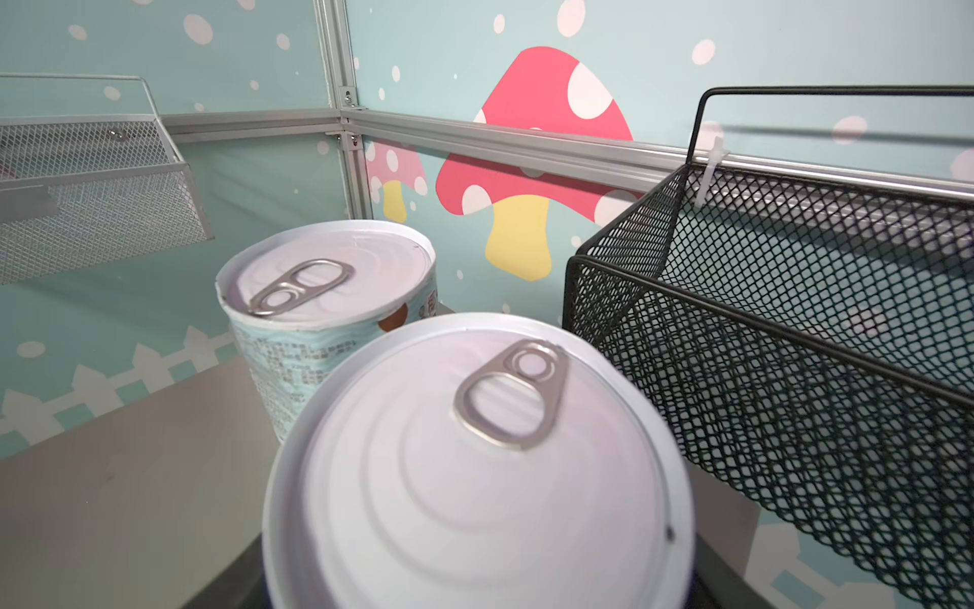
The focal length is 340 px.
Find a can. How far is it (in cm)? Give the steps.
Position in the image: (478, 474)
Edges: (275, 461), (682, 461)
Size in pixels = 682 - 275 = 407 px
Physical size: about 7.6 cm
Distance from the camera = focal length * physical size / size in pixels = 340 * 7.6 / 407 = 6.3 cm
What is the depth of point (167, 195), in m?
0.34
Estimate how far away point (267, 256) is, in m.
0.13
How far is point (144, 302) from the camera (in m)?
0.48
